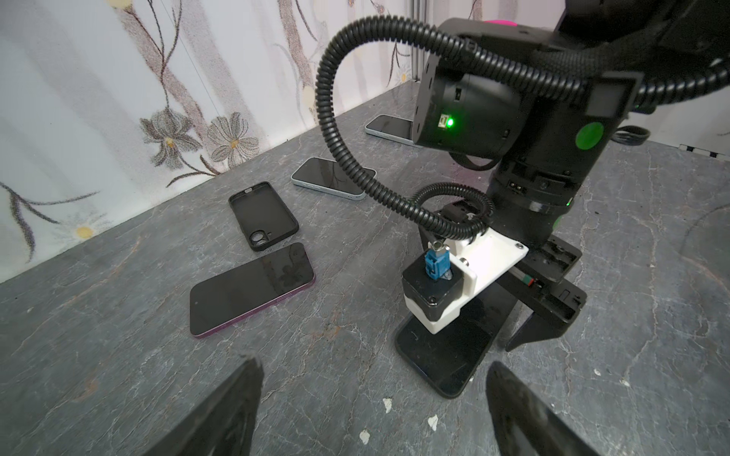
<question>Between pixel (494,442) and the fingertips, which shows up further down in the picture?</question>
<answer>pixel (494,442)</answer>
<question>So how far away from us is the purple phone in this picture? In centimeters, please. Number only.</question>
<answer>31.5</answer>
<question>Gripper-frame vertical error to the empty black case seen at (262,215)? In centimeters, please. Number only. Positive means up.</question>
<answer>-8.5</answer>
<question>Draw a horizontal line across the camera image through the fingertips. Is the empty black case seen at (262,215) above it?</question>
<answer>yes</answer>
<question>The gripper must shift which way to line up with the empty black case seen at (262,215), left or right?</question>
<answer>left</answer>
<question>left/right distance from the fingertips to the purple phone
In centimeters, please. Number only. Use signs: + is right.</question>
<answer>-14.8</answer>
